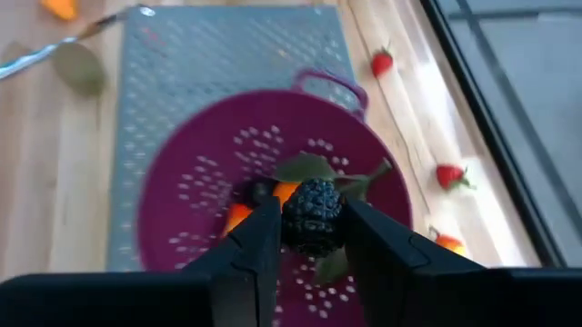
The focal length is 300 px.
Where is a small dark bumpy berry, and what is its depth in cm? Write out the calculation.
Position in the image: (312, 208)
Edges: (312, 179), (312, 255)
Apparent size = 255 - 179 = 76 px
Actual size: about 2.6 cm
Distance = focal length * actual size / apparent size = 300 * 2.6 / 76 = 10.3 cm
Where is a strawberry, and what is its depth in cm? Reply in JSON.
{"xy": [383, 60], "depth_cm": 44.7}
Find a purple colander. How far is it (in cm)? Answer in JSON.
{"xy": [264, 125], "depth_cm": 20.5}
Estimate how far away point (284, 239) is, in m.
0.100
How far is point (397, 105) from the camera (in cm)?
44.8
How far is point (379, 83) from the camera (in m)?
0.459
